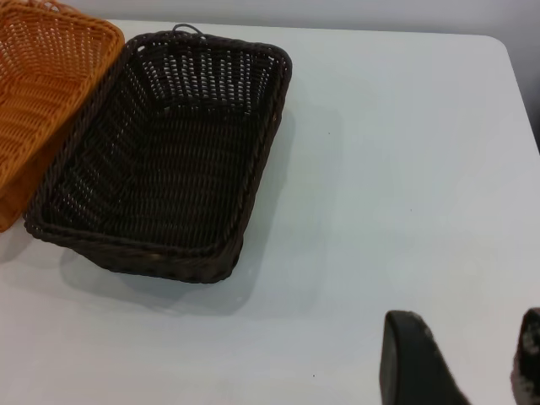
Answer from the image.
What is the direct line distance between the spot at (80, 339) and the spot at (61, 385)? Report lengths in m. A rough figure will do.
About 0.04 m
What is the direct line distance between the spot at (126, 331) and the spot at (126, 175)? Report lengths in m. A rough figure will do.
About 0.18 m
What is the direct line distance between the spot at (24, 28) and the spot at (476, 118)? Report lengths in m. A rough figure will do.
About 0.60 m
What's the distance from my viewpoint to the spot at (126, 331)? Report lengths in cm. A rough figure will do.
About 49 cm
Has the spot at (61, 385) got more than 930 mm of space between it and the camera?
No
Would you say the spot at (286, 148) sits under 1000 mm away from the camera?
Yes
